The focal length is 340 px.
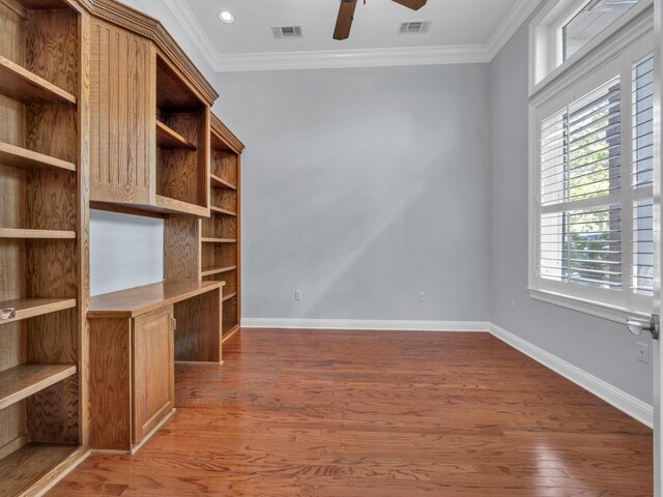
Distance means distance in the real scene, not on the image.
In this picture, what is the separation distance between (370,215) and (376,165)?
2.04 feet

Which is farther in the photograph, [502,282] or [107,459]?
[502,282]

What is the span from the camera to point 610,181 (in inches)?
92.1

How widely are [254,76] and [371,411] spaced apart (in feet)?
13.1

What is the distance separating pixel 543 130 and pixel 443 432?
273 centimetres

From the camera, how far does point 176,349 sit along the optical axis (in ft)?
9.94

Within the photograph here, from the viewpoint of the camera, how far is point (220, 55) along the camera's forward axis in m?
4.16

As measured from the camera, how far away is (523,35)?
3352mm

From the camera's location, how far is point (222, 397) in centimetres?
233

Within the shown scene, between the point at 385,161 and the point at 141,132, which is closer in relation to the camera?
the point at 141,132

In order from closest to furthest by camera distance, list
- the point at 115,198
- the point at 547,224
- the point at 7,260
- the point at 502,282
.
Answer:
the point at 7,260
the point at 115,198
the point at 547,224
the point at 502,282

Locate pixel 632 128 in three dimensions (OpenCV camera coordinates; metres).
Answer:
(1.86, -0.74, 2.12)

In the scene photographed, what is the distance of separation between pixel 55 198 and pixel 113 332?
2.31 ft

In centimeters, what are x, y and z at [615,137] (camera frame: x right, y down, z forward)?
(188, -74, 227)

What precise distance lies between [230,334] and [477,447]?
279cm

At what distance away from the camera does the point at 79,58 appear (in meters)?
1.65

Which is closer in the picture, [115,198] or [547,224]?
[115,198]

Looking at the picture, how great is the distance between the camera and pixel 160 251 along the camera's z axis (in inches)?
116

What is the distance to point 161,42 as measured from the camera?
6.74ft

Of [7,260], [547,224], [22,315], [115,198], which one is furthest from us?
[547,224]

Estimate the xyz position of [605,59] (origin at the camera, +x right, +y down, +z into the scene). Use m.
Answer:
(1.87, -1.29, 2.34)

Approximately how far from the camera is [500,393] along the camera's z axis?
240 centimetres

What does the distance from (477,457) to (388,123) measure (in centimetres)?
355
